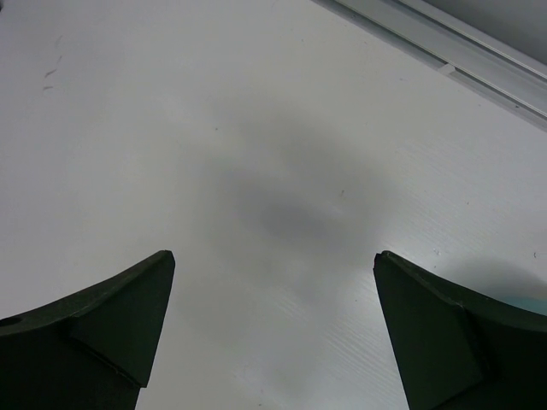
So how far away from us is the spot at pixel (x=180, y=197) in this picture? Tell me briefly.
Answer: Maybe 35.4 centimeters.
What's the depth of the spot at pixel (x=61, y=202) in this frame? Answer in a sentence.
Answer: That's 38.2 centimeters.
By how much does the camera's distance to the spot at pixel (x=340, y=197) exceed its distance to the spot at pixel (x=435, y=389)? Answer in a sentence.
Answer: The spot at pixel (x=340, y=197) sits 23.0 centimeters further back.
is the spot at pixel (x=199, y=196) further away than 20 centimeters from cam
Yes or no?
Answer: yes
The spot at pixel (x=467, y=201) — depth? Tell me briefly.
Answer: Approximately 30.3 centimeters.
What's the depth of the spot at pixel (x=467, y=257) in this frame? Tell me briefly.
Answer: 30.1 centimeters from the camera.
